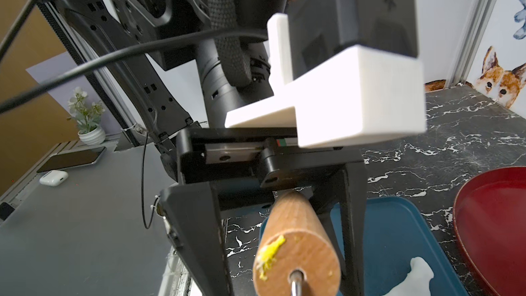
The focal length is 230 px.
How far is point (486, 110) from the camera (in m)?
0.580
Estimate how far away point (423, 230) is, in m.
0.363
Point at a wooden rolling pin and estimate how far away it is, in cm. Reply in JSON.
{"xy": [295, 247], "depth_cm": 7.8}
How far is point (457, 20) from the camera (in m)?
0.633
